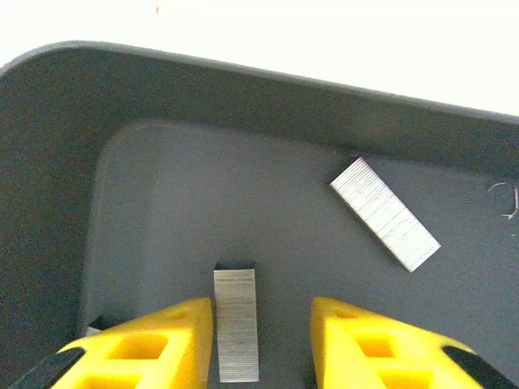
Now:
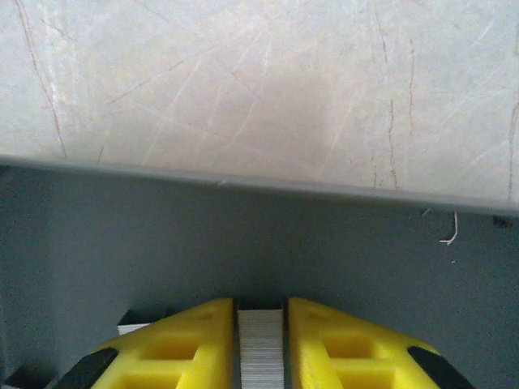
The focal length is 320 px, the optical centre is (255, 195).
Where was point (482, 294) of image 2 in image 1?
out of view
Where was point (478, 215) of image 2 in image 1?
out of view
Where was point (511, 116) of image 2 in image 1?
out of view
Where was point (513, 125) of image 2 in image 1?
out of view
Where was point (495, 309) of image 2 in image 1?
out of view
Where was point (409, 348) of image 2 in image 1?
on the gripper
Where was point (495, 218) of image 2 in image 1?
out of view
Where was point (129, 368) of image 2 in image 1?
on the gripper
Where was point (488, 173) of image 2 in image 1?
out of view
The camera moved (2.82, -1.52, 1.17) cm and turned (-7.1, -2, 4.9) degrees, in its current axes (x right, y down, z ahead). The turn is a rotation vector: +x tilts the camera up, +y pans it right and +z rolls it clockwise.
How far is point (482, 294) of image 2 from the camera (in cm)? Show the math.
Same point in image 1: out of view, so can't triangulate
Estimated depth: about 8.9 cm
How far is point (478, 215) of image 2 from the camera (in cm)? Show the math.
Same point in image 1: out of view, so can't triangulate
Estimated depth: about 8.4 cm
